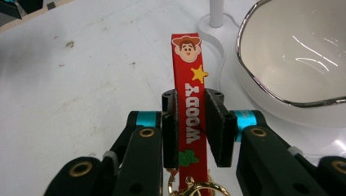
* **estimated depth of the red strap located at (x=188, y=98):** 106 millimeters.
* **which farther the bowl located at (x=294, y=52) vs the point at (x=167, y=66):** The point at (x=167, y=66).
* **farther item, the point at (x=187, y=46) vs the point at (x=51, y=118):** The point at (x=51, y=118).
* **measured depth of the point at (x=326, y=27):** 174 millimeters.
* **the point at (x=95, y=40) z distance from camera:** 332 millimeters.
